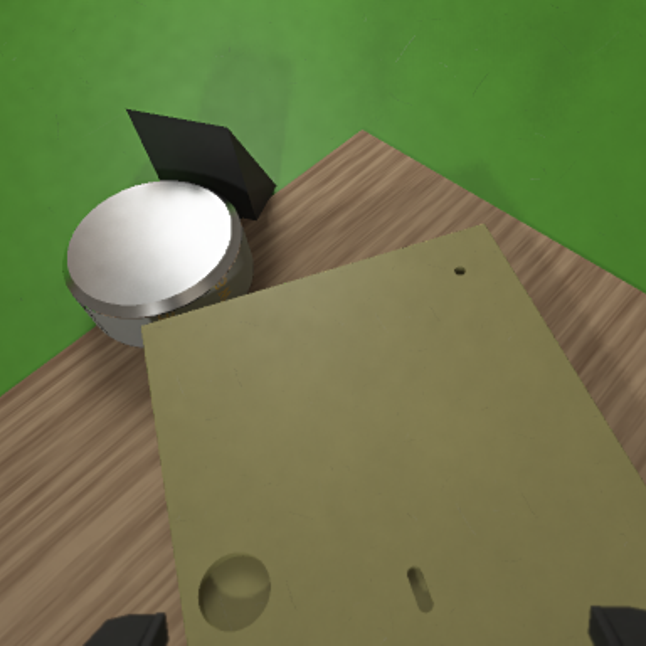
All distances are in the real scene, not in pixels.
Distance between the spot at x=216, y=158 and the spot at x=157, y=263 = 2.5 inches
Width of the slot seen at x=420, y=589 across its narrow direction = 0.2 inches
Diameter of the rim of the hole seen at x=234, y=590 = 0.9 inches
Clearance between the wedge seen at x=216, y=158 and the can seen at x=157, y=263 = 0.4 inches
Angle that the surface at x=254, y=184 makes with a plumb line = 1 degree
